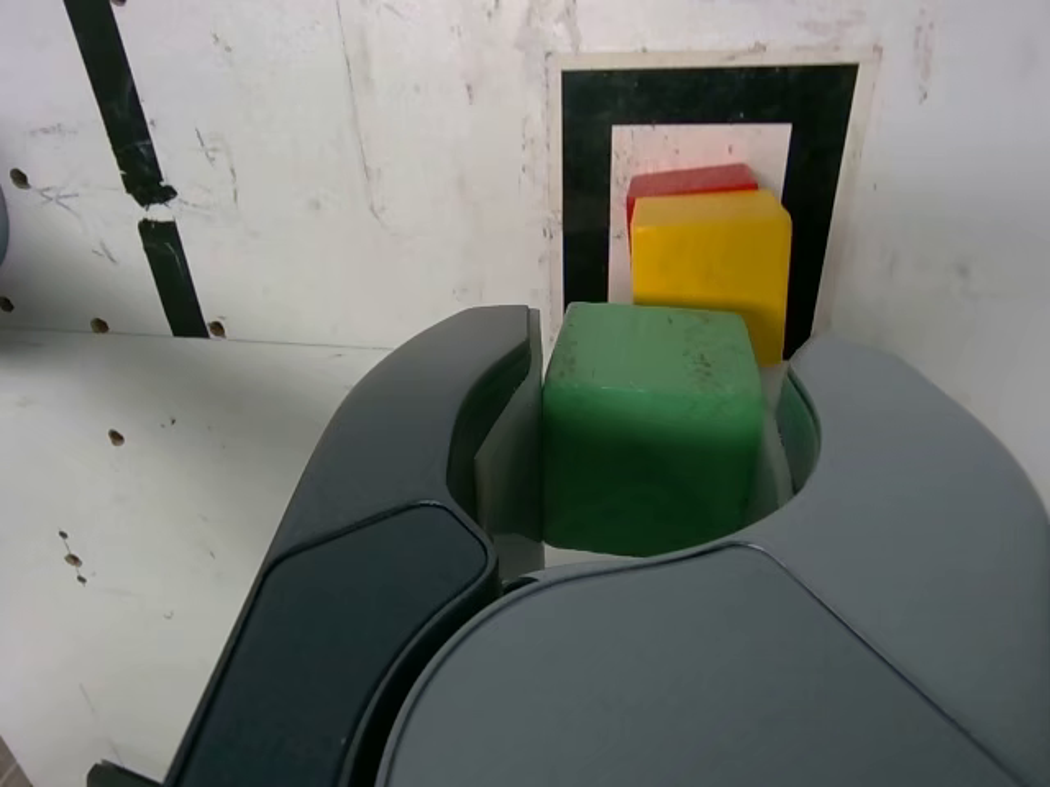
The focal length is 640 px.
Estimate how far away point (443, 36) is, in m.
0.222
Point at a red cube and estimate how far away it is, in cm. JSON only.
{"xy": [688, 181], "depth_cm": 20.7}
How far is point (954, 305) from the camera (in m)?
0.231
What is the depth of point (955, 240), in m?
0.220
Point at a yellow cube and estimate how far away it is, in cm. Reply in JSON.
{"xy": [712, 263], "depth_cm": 16.1}
